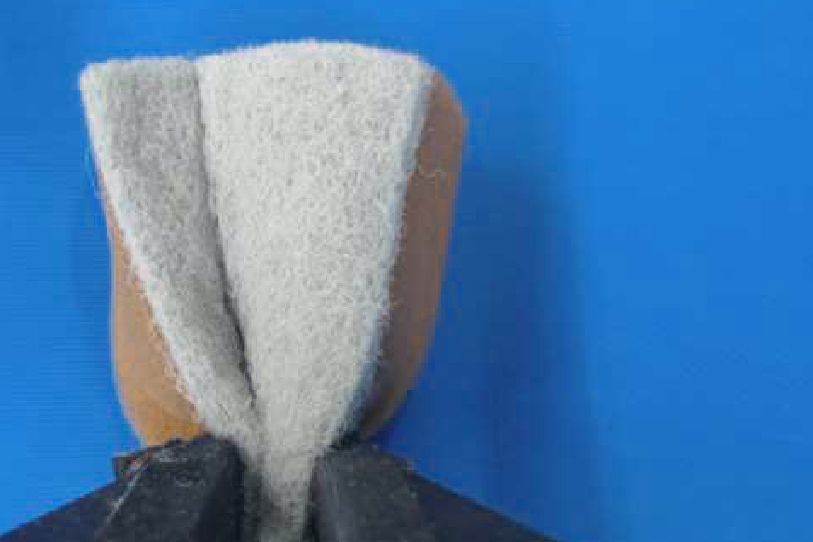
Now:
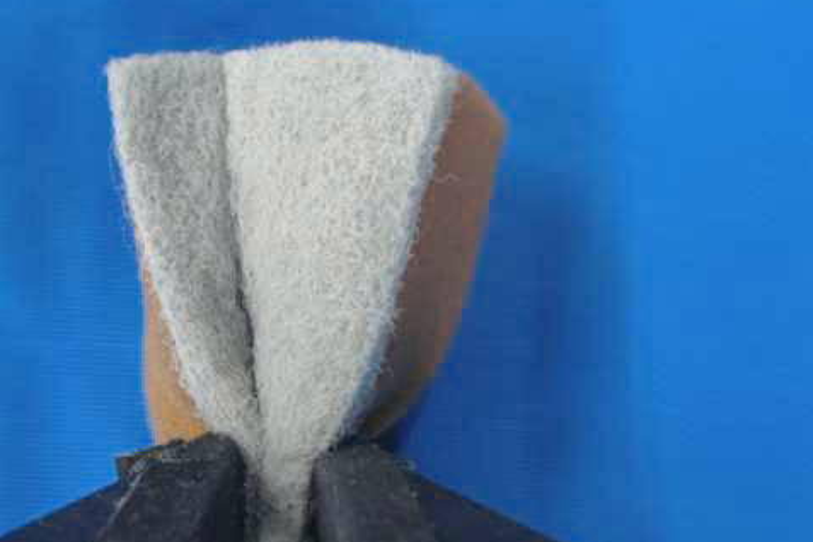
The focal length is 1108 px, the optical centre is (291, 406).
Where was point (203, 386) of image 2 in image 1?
moved
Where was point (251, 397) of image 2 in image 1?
moved
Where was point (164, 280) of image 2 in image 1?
moved
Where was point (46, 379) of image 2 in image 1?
out of view
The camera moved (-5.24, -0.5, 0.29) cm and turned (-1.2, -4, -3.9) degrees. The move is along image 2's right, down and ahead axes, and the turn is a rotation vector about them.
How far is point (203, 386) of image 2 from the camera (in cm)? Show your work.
Match in image 1: it moved, so can't triangulate
Estimated depth ≈ 14.9 cm
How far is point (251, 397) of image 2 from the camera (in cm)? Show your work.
Match in image 1: it moved, so can't triangulate
Estimated depth ≈ 14.9 cm
